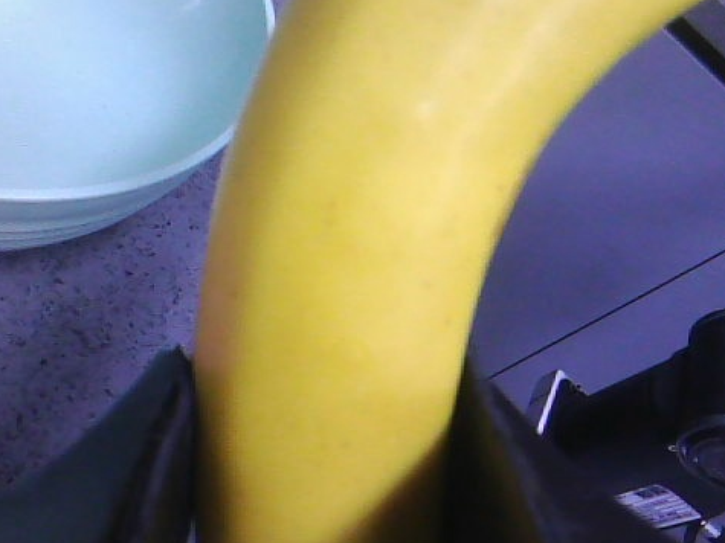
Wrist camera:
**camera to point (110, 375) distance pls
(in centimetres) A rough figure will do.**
approximately 28 cm

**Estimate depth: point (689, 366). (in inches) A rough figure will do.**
approximately 17 in

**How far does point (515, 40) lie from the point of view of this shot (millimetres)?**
approximately 88 mm

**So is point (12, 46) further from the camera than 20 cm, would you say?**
yes

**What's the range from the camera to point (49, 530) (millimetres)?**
approximately 71 mm

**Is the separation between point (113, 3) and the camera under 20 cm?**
no

